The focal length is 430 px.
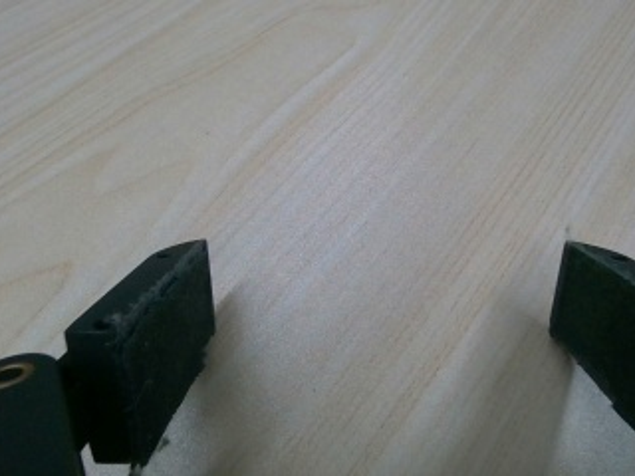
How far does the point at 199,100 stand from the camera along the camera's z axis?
140 mm

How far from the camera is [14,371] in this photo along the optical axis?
0.062 metres

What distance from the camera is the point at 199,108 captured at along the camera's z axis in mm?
139

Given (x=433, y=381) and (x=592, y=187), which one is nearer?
(x=433, y=381)

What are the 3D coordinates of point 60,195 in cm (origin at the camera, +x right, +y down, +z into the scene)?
(-7.2, -1.2, 12.6)

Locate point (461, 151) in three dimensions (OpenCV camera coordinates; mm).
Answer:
(43, -26, 125)

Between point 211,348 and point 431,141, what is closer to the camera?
point 211,348

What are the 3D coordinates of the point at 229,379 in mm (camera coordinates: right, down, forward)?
(-20, 32, 100)

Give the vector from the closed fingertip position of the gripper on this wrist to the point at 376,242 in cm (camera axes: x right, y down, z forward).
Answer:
(-0.1, -0.6, 0.1)

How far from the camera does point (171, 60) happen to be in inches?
5.91

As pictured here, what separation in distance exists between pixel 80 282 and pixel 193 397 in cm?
4.3

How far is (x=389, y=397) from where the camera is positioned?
0.095m

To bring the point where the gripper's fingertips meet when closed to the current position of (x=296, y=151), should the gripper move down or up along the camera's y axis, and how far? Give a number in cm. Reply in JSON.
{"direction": "up", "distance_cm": 3.3}

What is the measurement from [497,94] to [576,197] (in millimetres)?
43

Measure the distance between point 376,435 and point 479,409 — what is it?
0.93 inches

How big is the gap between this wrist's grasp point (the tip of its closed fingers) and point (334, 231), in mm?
16

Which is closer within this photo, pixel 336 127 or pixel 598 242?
pixel 598 242

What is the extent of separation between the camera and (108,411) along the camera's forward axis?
63 millimetres

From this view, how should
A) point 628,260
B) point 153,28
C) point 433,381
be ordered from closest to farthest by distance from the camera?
point 628,260
point 433,381
point 153,28

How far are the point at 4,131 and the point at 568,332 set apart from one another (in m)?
0.165

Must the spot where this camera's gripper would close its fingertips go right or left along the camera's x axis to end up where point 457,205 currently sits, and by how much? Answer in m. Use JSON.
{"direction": "right", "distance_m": 0.022}

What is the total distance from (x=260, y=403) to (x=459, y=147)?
89 mm

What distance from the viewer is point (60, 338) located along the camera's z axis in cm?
10.7

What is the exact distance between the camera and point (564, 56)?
5.61 inches

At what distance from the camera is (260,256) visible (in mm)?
113

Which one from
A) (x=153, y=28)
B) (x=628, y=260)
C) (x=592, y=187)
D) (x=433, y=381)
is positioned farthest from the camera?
(x=153, y=28)

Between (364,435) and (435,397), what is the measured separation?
0.71 inches
